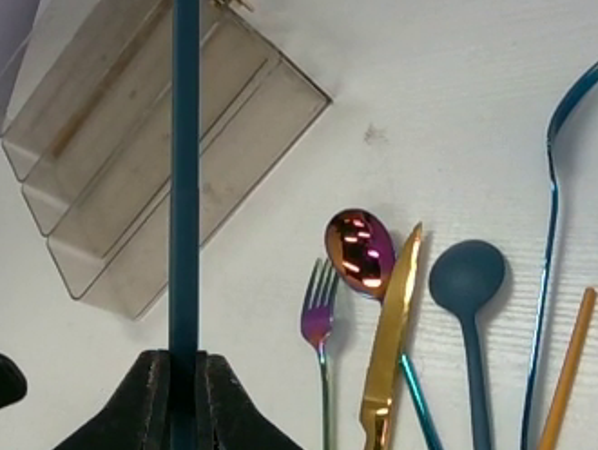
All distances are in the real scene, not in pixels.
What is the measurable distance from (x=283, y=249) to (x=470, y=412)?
0.164m

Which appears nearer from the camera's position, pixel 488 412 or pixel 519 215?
pixel 488 412

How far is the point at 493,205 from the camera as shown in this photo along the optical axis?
16.22 inches

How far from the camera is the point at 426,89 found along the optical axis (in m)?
0.465

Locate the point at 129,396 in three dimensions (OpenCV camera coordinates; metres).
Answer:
(-0.027, 0.027, 0.110)

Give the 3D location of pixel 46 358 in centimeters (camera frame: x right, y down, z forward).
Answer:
(-21.5, 11.4, 58.1)

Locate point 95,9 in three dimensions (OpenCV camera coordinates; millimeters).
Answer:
(-199, -210, 688)

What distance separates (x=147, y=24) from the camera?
66.3cm

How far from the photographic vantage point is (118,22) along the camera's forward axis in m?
0.681

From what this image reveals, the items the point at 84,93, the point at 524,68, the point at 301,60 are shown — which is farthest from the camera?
the point at 84,93

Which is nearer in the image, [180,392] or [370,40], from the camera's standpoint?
[180,392]

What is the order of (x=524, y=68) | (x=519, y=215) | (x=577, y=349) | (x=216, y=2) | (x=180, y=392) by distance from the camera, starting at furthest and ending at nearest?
1. (x=216, y=2)
2. (x=524, y=68)
3. (x=519, y=215)
4. (x=577, y=349)
5. (x=180, y=392)

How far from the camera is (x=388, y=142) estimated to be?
0.466 m

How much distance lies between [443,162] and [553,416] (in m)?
0.157

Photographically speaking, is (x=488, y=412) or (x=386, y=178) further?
(x=386, y=178)

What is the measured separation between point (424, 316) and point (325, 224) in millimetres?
95

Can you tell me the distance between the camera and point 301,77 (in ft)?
1.714

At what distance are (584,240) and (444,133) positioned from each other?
0.106m

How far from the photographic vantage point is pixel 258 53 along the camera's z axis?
561mm

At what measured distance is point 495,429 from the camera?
1.204ft

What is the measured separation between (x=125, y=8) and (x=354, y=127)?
1.034ft

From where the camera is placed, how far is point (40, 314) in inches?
23.82

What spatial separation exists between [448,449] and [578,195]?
14.5 centimetres
